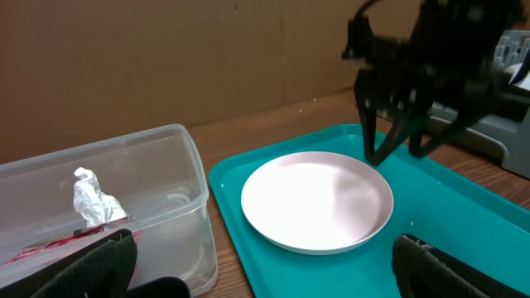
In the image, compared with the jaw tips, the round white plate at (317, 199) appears higher.
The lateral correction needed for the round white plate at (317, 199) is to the right.
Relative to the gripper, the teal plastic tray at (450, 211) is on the right.
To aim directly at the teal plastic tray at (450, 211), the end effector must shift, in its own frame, down.
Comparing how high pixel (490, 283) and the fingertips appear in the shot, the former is lower.
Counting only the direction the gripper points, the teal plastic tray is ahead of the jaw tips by 18.2 centimetres.
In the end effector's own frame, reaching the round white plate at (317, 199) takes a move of 6.8 centimetres right, 14.0 centimetres down and 21.7 centimetres forward.
